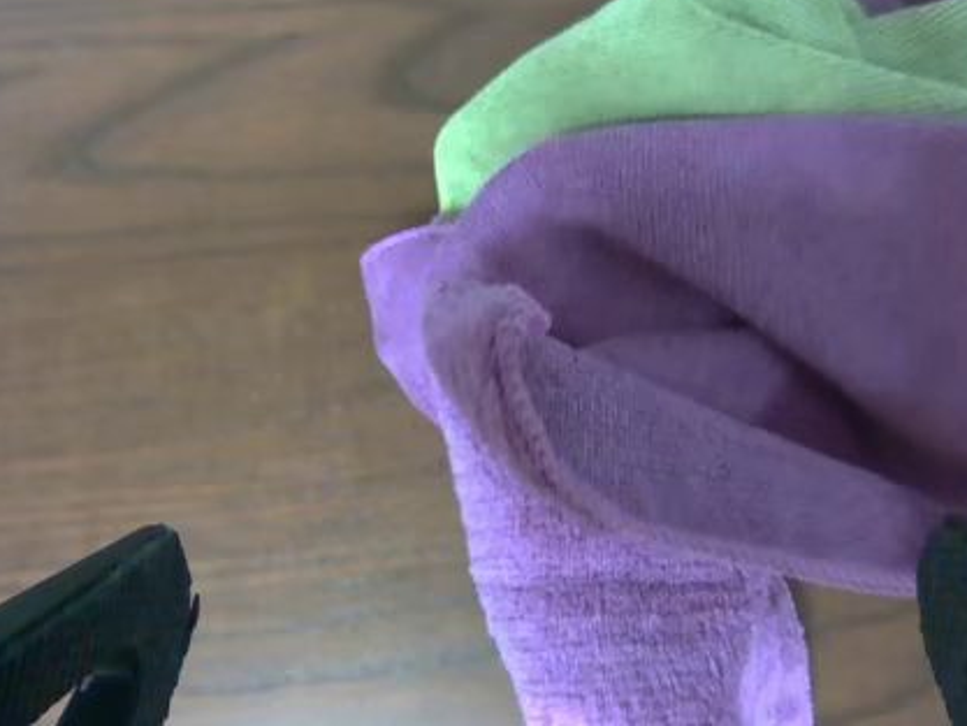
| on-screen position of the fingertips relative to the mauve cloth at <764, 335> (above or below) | below |
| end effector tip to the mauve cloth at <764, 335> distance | 11 centimetres |
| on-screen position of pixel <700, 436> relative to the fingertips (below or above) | above |
